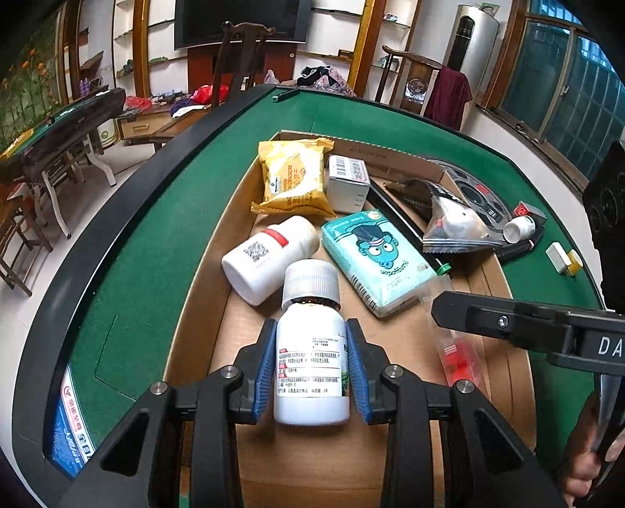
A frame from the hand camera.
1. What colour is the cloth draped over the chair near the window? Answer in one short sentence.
The cloth is dark maroon.
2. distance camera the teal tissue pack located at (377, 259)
about 15.2 centimetres
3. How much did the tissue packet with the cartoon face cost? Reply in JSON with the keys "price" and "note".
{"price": null, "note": "The photo doesn't show what the packet cost, so I can't tell."}
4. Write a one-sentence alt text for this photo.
A black gripper reaches toward a white bottle in a cardboard tray of small packaged items on a green-topped table.
